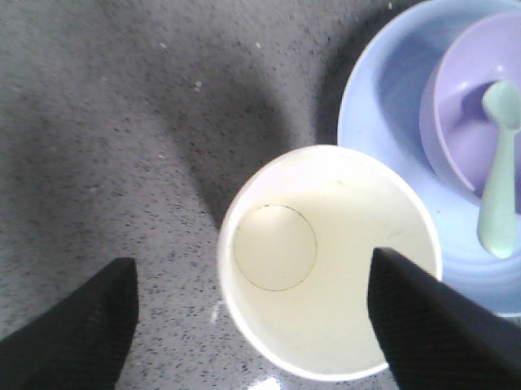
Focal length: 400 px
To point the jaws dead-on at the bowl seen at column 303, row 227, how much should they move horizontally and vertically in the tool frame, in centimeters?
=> 3.7 cm right and 6.0 cm down
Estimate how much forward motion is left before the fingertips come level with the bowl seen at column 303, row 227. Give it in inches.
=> about 5.4 in
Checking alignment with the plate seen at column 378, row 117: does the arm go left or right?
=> right
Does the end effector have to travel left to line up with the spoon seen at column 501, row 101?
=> no
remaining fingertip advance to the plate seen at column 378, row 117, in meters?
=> about 0.176 m
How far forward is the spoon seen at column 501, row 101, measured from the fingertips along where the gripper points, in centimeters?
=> about 18.5 cm
